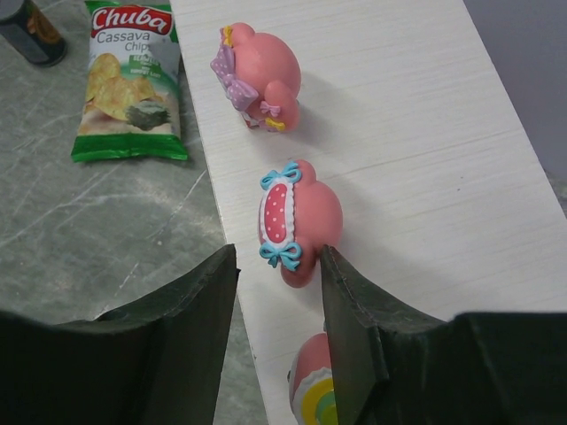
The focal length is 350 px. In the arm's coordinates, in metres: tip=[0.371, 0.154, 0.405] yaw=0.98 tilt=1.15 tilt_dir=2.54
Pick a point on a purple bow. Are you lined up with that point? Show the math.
Purple bow: pixel (241, 93)
Where the gripper would land if lowered straight down: (277, 253)
Offset right in the picture ~ -0.017 m
Offset up in the picture ~ 0.073 m
Picture right, in the arm's axes = (cos(yaw), sin(yaw)) = (cos(0.98), sin(0.98)) = (0.557, 0.830)
Picture up, in the arm's axes = (-sin(yaw), cos(yaw)) = (-0.830, 0.557)
Move = offset right * picture right + offset up * picture up = -0.017 * (0.557, 0.830) + 0.073 * (-0.830, 0.557) = (-0.070, 0.027) m
Goal = tip + move = (0.371, 0.154) + (-0.070, 0.027) = (0.301, 0.181) m
Length of the move = sqrt((-0.070)**2 + 0.027**2) = 0.075 m
Lined up (within 0.02 m)? 0.075 >= 0.02, so no
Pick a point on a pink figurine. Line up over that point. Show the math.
Pink figurine: pixel (312, 389)
Where the gripper would land if lowered straight down: (277, 253)
Offset right in the picture ~ 0.014 m
Offset up in the picture ~ -0.051 m
Picture right, in the arm's axes = (cos(yaw), sin(yaw)) = (cos(0.98), sin(0.98)) = (0.557, 0.830)
Picture up, in the arm's axes = (-sin(yaw), cos(yaw)) = (-0.830, 0.557)
Move = offset right * picture right + offset up * picture up = 0.014 * (0.557, 0.830) + (-0.051) * (-0.830, 0.557) = (0.050, -0.017) m
Goal = tip + move = (0.371, 0.154) + (0.050, -0.017) = (0.421, 0.137) m
Length of the move = sqrt(0.050**2 + (-0.017)**2) = 0.053 m
Lined up before moving (within 0.02 m)? 0.053 >= 0.02, so no
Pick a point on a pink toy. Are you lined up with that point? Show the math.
Pink toy: pixel (254, 65)
Where the gripper would land if lowered straight down: (277, 253)
Offset right in the picture ~ -0.011 m
Offset up in the picture ~ 0.085 m
Picture right, in the arm's axes = (cos(yaw), sin(yaw)) = (cos(0.98), sin(0.98)) = (0.557, 0.830)
Picture up, in the arm's axes = (-sin(yaw), cos(yaw)) = (-0.830, 0.557)
Move = offset right * picture right + offset up * picture up = -0.011 * (0.557, 0.830) + 0.085 * (-0.830, 0.557) = (-0.077, 0.038) m
Goal = tip + move = (0.371, 0.154) + (-0.077, 0.038) = (0.294, 0.192) m
Length of the move = sqrt((-0.077)**2 + 0.038**2) = 0.086 m
Lined up (within 0.02 m)? 0.086 >= 0.02, so no
